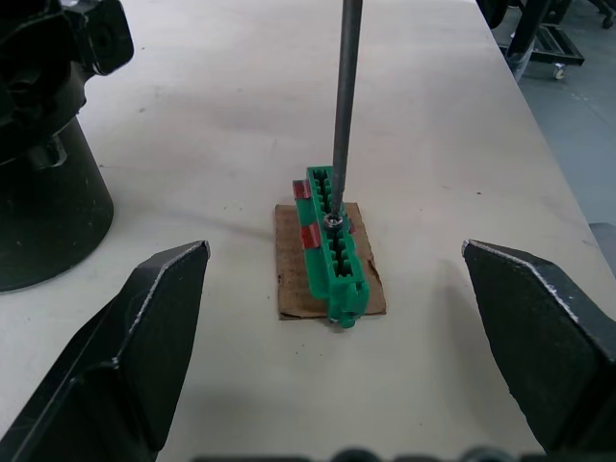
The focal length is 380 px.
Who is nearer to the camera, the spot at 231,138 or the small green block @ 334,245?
the small green block @ 334,245
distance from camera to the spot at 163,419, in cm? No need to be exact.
about 7 cm
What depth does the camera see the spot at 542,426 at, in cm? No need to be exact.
about 7 cm
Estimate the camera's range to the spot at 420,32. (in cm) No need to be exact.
about 22 cm
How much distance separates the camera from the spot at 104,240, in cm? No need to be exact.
about 11 cm
